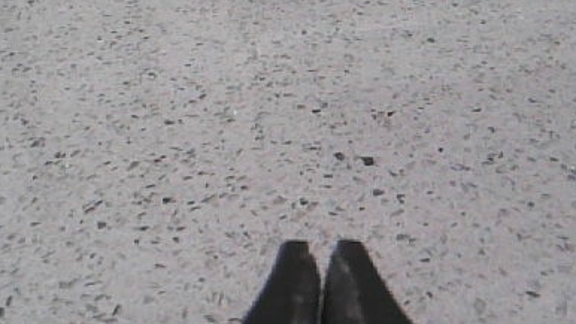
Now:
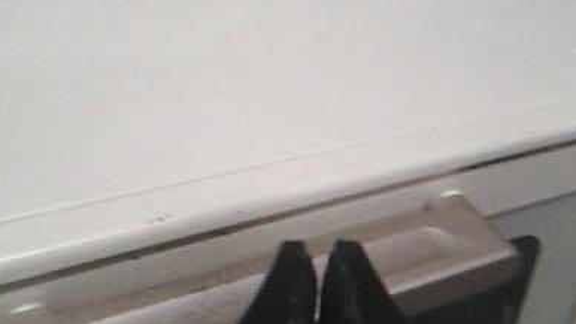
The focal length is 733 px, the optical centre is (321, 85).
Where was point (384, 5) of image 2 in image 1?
out of view
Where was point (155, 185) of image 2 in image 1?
out of view
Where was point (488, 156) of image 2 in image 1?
out of view
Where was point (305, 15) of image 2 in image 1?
out of view
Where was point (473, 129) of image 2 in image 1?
out of view
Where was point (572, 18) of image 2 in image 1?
out of view
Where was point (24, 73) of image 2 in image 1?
out of view
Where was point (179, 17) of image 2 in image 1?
out of view
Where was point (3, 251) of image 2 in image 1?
out of view
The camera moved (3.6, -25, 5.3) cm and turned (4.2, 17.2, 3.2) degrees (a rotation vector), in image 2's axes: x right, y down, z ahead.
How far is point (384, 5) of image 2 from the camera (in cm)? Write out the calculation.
In image 1: out of view, so can't triangulate
Estimated depth ~ 28.2 cm
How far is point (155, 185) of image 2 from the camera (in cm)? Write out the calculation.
In image 1: out of view, so can't triangulate
Estimated depth ~ 18.0 cm
